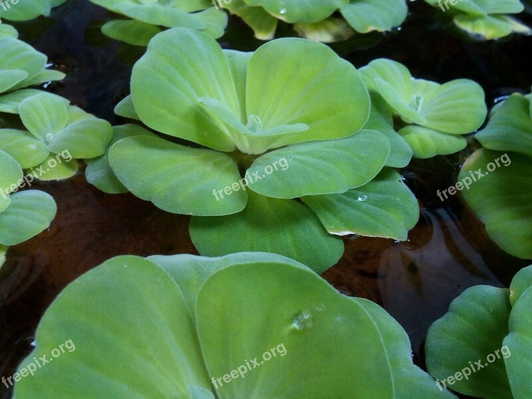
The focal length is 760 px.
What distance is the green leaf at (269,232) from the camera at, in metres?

approx. 0.29 m

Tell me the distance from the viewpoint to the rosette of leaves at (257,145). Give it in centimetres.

approx. 31 cm

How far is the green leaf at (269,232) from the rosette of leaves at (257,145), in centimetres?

approx. 4 cm

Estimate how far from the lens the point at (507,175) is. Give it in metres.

approx. 0.33 m

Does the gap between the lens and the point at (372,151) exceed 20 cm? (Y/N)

Y

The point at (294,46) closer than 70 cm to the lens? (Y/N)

Y

